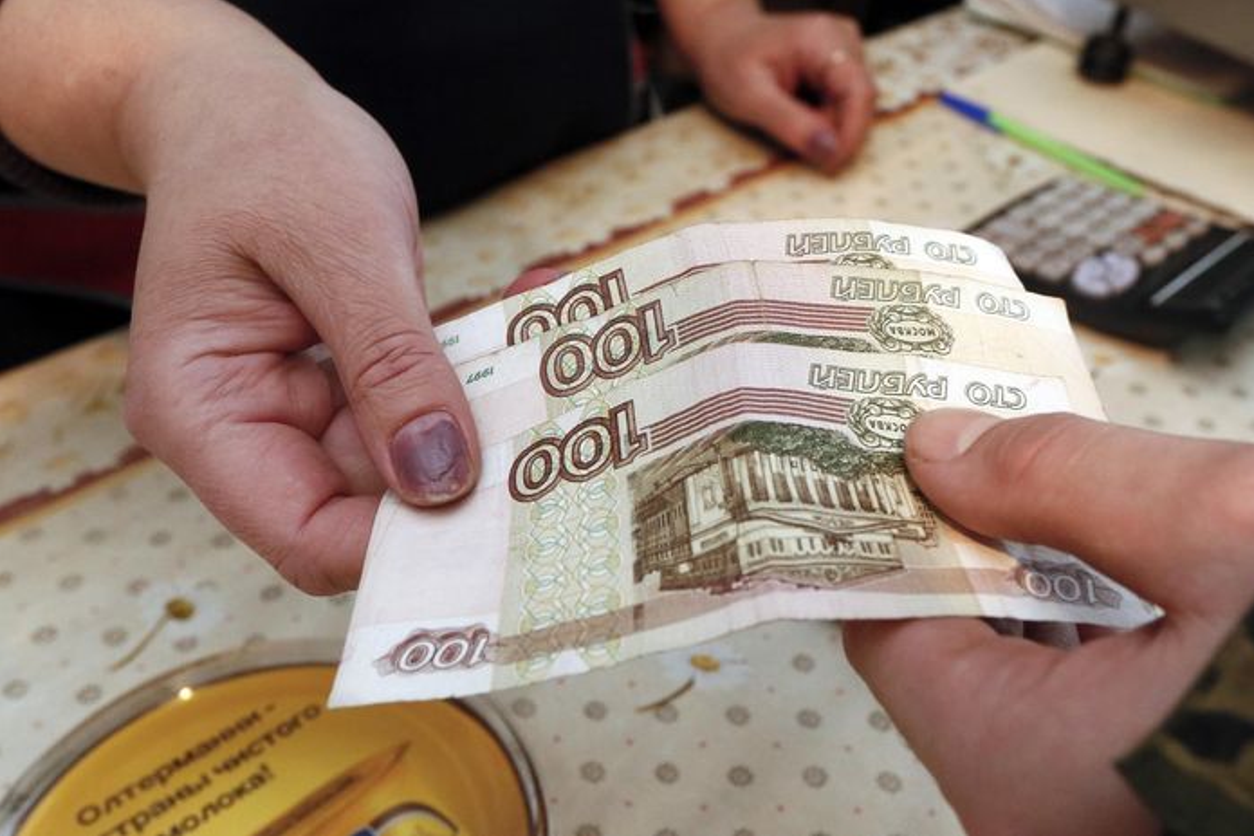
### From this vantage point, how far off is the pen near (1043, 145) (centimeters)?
54.0

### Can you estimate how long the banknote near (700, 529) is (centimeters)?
16.3

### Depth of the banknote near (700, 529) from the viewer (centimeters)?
27.5

